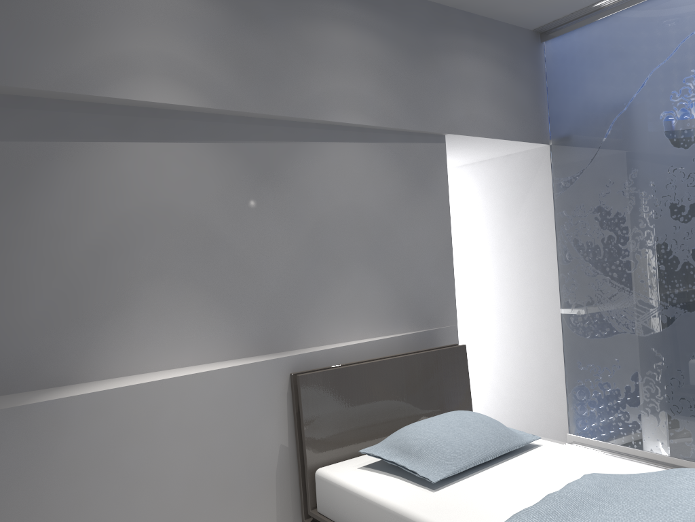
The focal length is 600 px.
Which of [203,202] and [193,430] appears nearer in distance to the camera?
[193,430]

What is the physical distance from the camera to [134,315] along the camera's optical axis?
245cm

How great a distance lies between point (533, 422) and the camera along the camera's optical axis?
4259 millimetres

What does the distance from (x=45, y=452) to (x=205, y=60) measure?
165cm

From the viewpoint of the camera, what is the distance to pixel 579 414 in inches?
155

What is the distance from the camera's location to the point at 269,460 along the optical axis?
2601 mm

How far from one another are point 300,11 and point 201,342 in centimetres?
162

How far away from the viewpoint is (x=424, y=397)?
119 inches

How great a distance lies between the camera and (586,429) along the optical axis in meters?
3.88

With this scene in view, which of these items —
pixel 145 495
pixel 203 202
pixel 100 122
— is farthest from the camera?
pixel 203 202

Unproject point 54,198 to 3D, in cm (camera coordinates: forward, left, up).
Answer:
(230, 112, 24)

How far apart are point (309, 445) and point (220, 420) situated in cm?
42

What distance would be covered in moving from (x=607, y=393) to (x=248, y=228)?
250 cm

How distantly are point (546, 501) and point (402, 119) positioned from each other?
6.77ft

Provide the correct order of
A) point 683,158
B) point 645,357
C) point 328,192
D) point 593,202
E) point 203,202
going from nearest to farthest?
1. point 203,202
2. point 328,192
3. point 683,158
4. point 645,357
5. point 593,202

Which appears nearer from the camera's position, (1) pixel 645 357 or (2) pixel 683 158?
(2) pixel 683 158

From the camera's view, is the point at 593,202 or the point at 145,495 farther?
the point at 593,202

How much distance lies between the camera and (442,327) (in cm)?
339

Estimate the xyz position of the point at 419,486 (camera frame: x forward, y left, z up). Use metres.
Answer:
(2.31, -0.27, -0.86)

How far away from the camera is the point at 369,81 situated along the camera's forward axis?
10.3ft

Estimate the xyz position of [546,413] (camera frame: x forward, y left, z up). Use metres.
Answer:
(4.17, -1.38, -1.06)

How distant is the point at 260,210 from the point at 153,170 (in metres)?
0.51

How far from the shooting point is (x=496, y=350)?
4.51m
